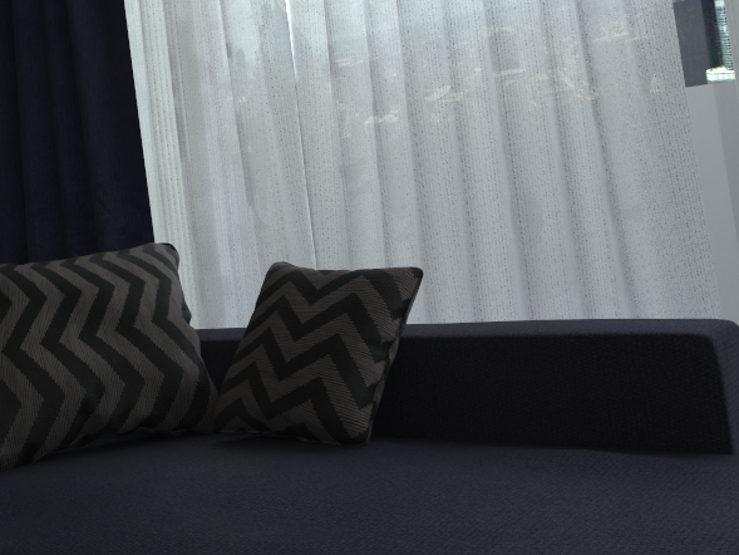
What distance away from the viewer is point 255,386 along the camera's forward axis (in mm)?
2310

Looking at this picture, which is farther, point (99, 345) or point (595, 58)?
point (595, 58)

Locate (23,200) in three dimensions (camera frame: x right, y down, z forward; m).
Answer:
(-1.22, -0.27, 3.84)

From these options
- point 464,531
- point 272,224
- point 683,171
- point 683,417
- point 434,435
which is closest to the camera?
point 464,531

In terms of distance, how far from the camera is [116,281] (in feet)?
8.28

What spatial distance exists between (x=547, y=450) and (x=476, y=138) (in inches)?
43.4

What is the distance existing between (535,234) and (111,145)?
1.48 metres

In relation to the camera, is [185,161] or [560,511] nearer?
[560,511]

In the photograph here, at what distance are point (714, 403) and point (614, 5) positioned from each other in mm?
1100

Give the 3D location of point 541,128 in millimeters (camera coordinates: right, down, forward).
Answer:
(436, -377, 2829)

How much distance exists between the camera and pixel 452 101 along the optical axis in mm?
2914

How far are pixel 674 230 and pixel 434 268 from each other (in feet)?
2.09

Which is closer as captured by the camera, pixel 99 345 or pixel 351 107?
pixel 99 345

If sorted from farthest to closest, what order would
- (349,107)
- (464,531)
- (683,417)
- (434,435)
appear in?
(349,107) → (434,435) → (683,417) → (464,531)

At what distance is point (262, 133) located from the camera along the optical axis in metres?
3.30

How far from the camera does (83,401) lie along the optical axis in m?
2.37

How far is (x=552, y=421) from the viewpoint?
85.4 inches

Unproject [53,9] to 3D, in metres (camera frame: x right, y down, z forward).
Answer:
(-1.07, -0.90, 3.61)

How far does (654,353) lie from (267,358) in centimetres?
76

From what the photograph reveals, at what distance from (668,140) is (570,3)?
1.38 feet

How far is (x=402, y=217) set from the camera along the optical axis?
3.08 m

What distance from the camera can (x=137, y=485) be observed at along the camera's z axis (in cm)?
199

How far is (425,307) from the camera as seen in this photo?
3018mm
